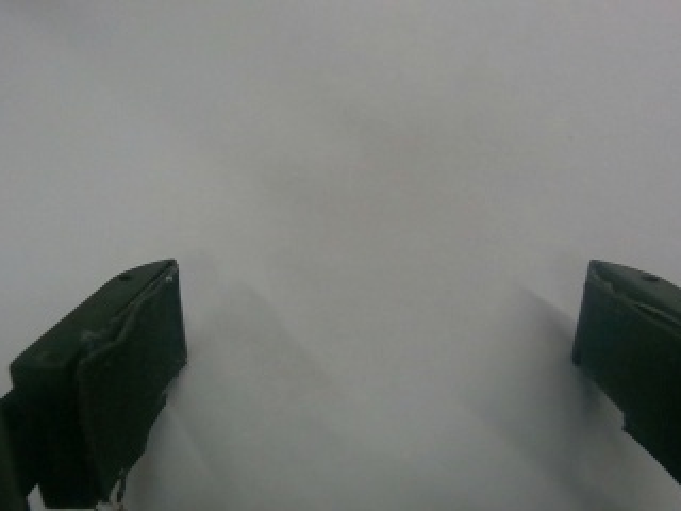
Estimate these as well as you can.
<question>What's the spatial distance between the spot at pixel 173,105 and the spot at pixel 660,437 in centimetres? Roughly is fine.</question>
<answer>14 centimetres.</answer>
<question>Can you estimate how far the spot at pixel 316,490 is from the spot at pixel 652,147 in centimetres? Roughly is fine.</question>
<answer>13 centimetres.</answer>
<question>Tell me the distance from the viewpoint to the spot at pixel 660,437. [centimetres] Roughly is fine.</question>
<answer>7 centimetres.</answer>
<question>Judging from the image, how far is the spot at pixel 339,141 from the spot at pixel 445,24 in centimetres? Roughly is fine.</question>
<answer>6 centimetres.</answer>
<question>Say the depth of the spot at pixel 316,490. [centimetres] Roughly is fine.</question>
<answer>9 centimetres.</answer>
